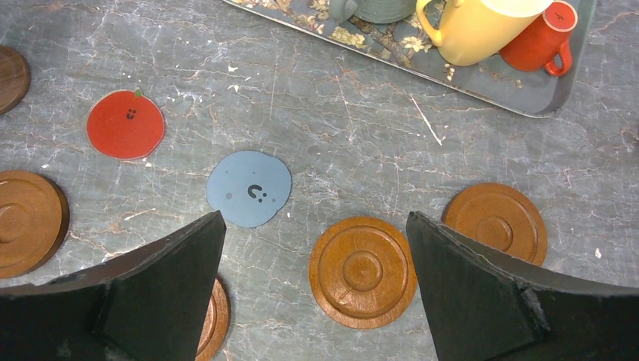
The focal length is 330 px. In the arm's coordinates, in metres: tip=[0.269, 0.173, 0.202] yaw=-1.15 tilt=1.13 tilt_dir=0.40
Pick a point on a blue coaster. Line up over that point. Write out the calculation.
Blue coaster: at (249, 182)
Where the gripper would land: (311, 242)
Error right in the picture ≈ -0.066 m
Error up in the picture ≈ 0.063 m
Picture right, in the arm's axes = (cos(yaw), sin(yaw)) = (cos(-1.15), sin(-1.15)) = (0.408, -0.913)
Picture up, in the arm's axes = (-sin(yaw), cos(yaw)) = (0.913, 0.408)
Move = error right × picture right + error up × picture up = -0.066 × (0.408, -0.913) + 0.063 × (0.913, 0.408) = (0.031, 0.086) m
Target = tip + move = (0.269, 0.173) + (0.031, 0.086) = (0.300, 0.259) m
Length of the move = √(0.031² + 0.086²) = 0.091 m
Lined up already (within 0.02 m)? 0.091 ≥ 0.02, so no
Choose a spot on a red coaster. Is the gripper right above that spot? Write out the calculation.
Red coaster: at (125, 123)
Where the gripper would land: (311, 242)
Error right in the picture ≈ -0.207 m
Error up in the picture ≈ 0.130 m
Picture right, in the arm's axes = (cos(yaw), sin(yaw)) = (cos(-1.15), sin(-1.15)) = (0.408, -0.913)
Picture up, in the arm's axes = (-sin(yaw), cos(yaw)) = (0.913, 0.408)
Move = error right × picture right + error up × picture up = -0.207 × (0.408, -0.913) + 0.130 × (0.913, 0.408) = (0.034, 0.242) m
Target = tip + move = (0.269, 0.173) + (0.034, 0.242) = (0.303, 0.415) m
Length of the move = √(0.034² + 0.242²) = 0.244 m
Lined up (within 0.02 m)? 0.244 ≥ 0.02, so no
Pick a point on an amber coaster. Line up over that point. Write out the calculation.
Amber coaster: at (362, 278)
Where the gripper would land: (311, 242)
Error right in the picture ≈ 0.053 m
Error up in the picture ≈ -0.037 m
Picture right, in the arm's axes = (cos(yaw), sin(yaw)) = (cos(-1.15), sin(-1.15)) = (0.408, -0.913)
Picture up, in the arm's axes = (-sin(yaw), cos(yaw)) = (0.913, 0.408)
Move = error right × picture right + error up × picture up = 0.053 × (0.408, -0.913) + (-0.037) × (0.913, 0.408) = (-0.012, -0.063) m
Target = tip + move = (0.269, 0.173) + (-0.012, -0.063) = (0.257, 0.110) m
Length of the move = √((-0.012)² + (-0.063)²) = 0.064 m
Lined up already (within 0.02 m)? 0.064 ≥ 0.02, so no
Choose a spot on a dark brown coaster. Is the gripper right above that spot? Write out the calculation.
Dark brown coaster: at (34, 206)
Where the gripper would land: (311, 242)
Error right in the picture ≈ -0.284 m
Error up in the picture ≈ 0.035 m
Picture right, in the arm's axes = (cos(yaw), sin(yaw)) = (cos(-1.15), sin(-1.15)) = (0.408, -0.913)
Picture up, in the arm's axes = (-sin(yaw), cos(yaw)) = (0.913, 0.408)
Move = error right × picture right + error up × picture up = -0.284 × (0.408, -0.913) + 0.035 × (0.913, 0.408) = (-0.084, 0.274) m
Target = tip + move = (0.269, 0.173) + (-0.084, 0.274) = (0.185, 0.447) m
Length of the move = √((-0.084)² + 0.274²) = 0.287 m
Lined up (within 0.02 m)? 0.287 ≥ 0.02, so no
